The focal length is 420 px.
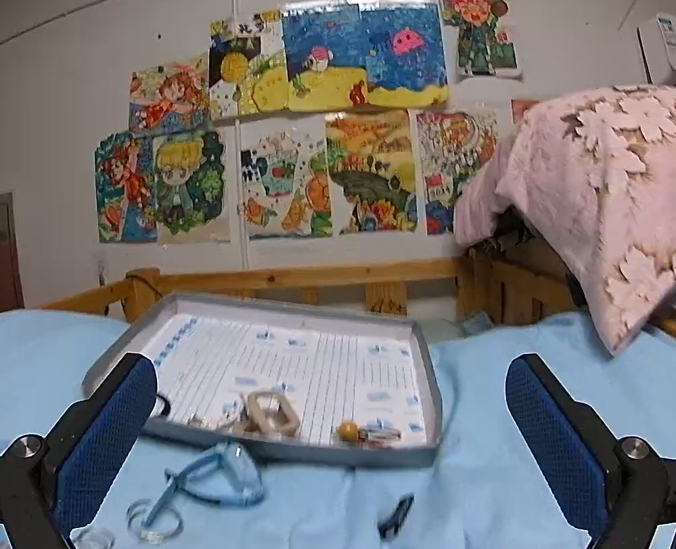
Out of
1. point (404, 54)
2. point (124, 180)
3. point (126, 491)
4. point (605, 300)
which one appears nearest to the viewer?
point (126, 491)

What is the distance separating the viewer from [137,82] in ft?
3.95

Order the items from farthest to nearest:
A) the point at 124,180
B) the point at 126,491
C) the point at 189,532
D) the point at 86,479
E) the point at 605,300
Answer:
the point at 124,180 > the point at 605,300 > the point at 126,491 > the point at 189,532 > the point at 86,479

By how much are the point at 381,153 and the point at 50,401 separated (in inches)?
42.49

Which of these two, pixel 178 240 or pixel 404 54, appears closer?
pixel 404 54

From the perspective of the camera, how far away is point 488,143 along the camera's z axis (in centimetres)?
118.1

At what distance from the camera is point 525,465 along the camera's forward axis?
0.943ft

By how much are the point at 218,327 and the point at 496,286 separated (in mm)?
834

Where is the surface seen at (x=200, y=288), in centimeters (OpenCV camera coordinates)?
(-42.8, 4.9, 125.8)

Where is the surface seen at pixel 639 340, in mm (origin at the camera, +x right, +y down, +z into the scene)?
(342, 83, 380)

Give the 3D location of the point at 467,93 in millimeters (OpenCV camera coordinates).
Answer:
(406, -550, 1160)

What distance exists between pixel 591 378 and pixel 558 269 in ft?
1.44

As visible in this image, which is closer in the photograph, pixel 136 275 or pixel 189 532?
pixel 189 532

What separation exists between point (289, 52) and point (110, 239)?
87.5 centimetres

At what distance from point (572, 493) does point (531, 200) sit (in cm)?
63.5

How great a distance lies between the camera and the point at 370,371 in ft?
1.60

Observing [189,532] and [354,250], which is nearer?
[189,532]

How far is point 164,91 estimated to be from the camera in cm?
120.6

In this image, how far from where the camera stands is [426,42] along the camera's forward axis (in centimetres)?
114.1

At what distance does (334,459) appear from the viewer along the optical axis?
1.121 feet

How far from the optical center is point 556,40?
1.11 metres

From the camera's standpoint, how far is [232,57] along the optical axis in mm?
1178

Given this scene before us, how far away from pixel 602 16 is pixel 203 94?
1.46 metres
